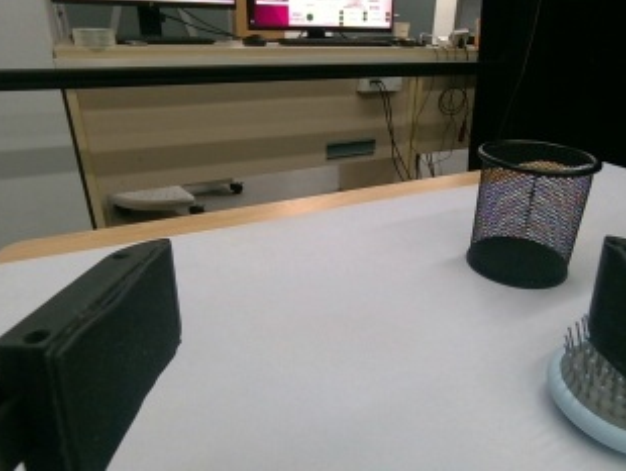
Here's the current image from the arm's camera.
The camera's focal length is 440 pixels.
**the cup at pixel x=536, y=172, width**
Looks like 3.0 inches.

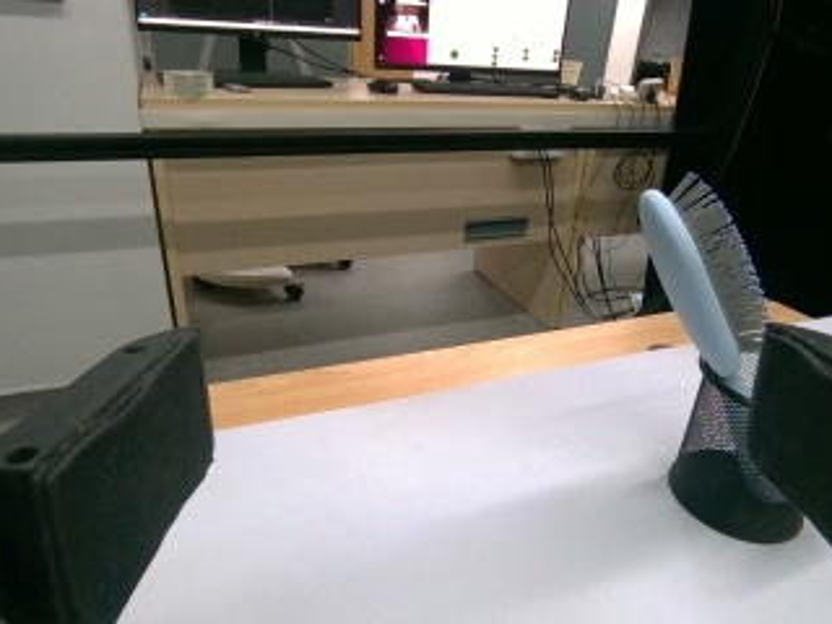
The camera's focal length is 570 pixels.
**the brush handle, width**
Looks like 0.9 inches.

